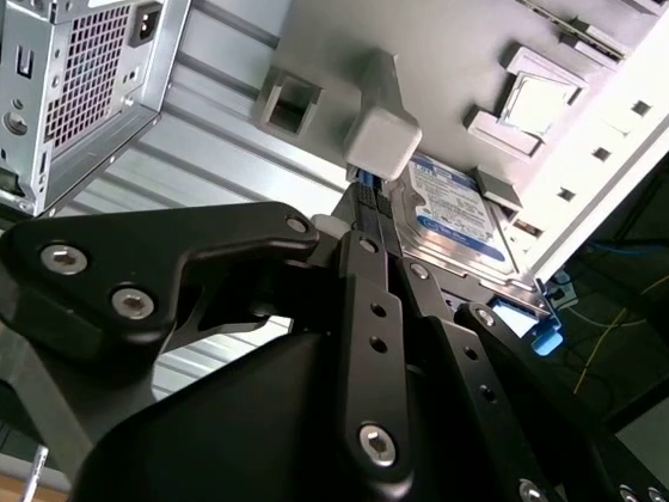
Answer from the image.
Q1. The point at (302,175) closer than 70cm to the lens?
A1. Yes.

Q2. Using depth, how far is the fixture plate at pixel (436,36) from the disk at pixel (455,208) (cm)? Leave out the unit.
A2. 11.9

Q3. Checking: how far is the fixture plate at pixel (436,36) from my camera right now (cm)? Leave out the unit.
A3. 31.4

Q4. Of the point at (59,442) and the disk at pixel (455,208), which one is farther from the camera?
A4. disk at pixel (455,208)

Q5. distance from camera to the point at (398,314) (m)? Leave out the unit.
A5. 0.098

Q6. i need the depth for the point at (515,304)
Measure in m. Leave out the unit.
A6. 0.246

